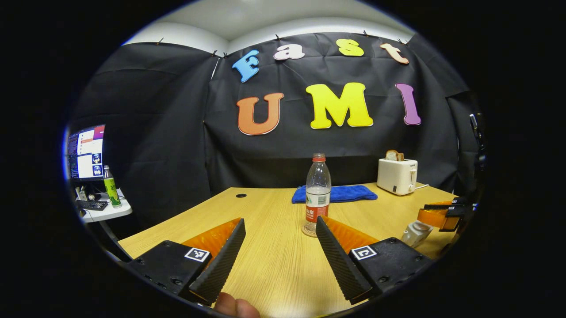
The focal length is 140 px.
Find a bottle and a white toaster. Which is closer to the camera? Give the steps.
Bottle: at (319, 184), depth: about 29.4 cm
White toaster: at (395, 171), depth: about 42.1 cm
Depths: 29.4 < 42.1
Answer: bottle
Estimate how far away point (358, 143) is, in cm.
59.8
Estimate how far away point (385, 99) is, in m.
0.534
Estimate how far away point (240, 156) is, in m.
0.767
